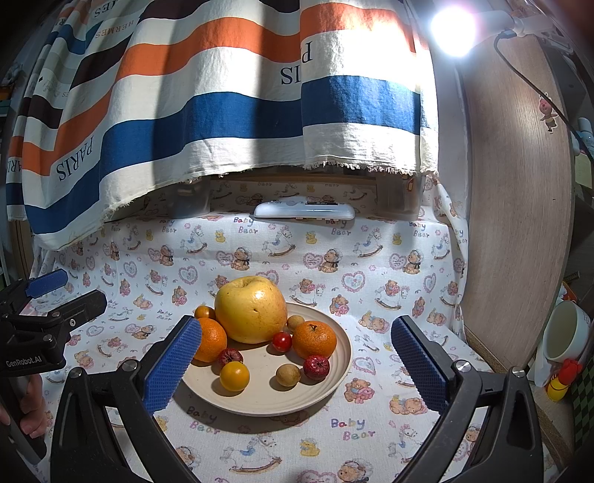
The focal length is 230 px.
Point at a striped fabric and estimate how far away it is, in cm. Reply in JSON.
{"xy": [143, 96], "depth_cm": 21.0}
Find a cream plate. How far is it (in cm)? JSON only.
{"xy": [264, 396], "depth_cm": 18.3}
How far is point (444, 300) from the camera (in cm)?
32.8
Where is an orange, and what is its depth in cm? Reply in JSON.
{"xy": [314, 337], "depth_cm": 22.8}
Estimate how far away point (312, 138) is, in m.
0.253
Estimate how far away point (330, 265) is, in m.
0.335
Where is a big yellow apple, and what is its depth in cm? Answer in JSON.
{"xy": [250, 307], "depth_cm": 23.6}
